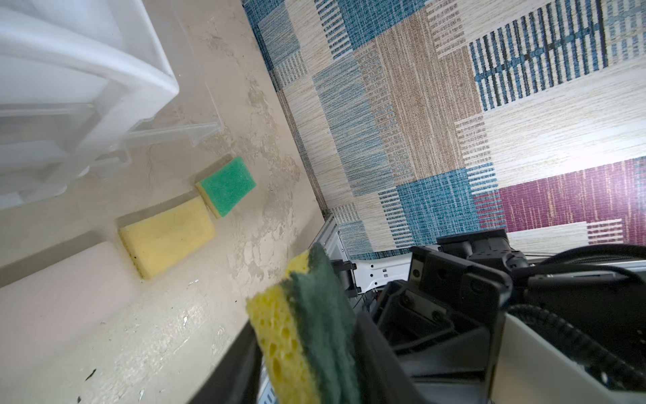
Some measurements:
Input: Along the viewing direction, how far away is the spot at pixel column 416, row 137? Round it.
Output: 26 inches
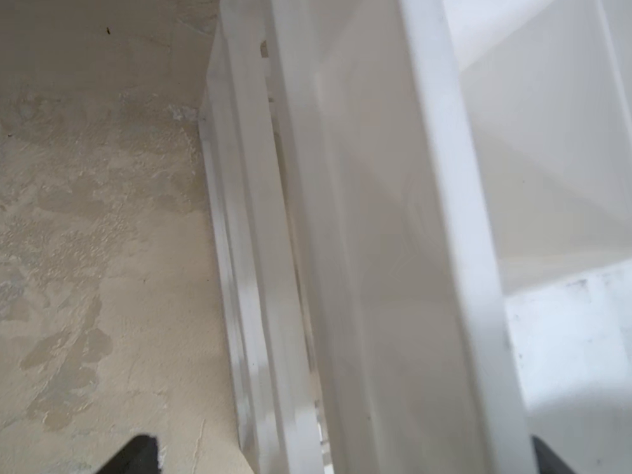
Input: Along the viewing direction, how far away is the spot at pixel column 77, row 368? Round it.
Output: 11 inches
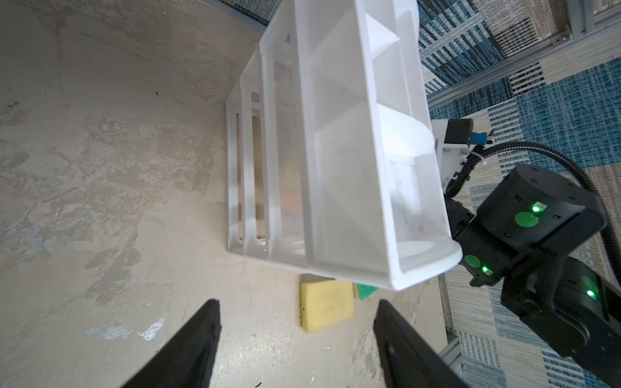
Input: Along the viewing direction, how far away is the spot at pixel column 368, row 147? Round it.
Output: 4 inches
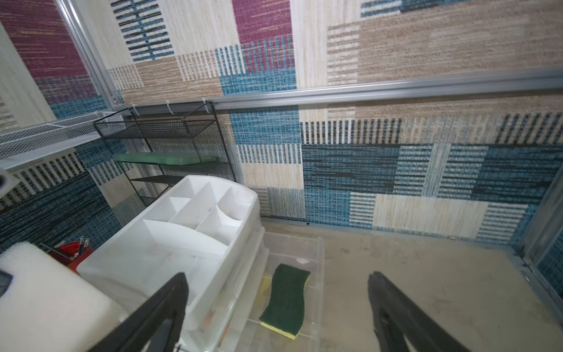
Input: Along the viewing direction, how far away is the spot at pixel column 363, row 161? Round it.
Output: 21 inches
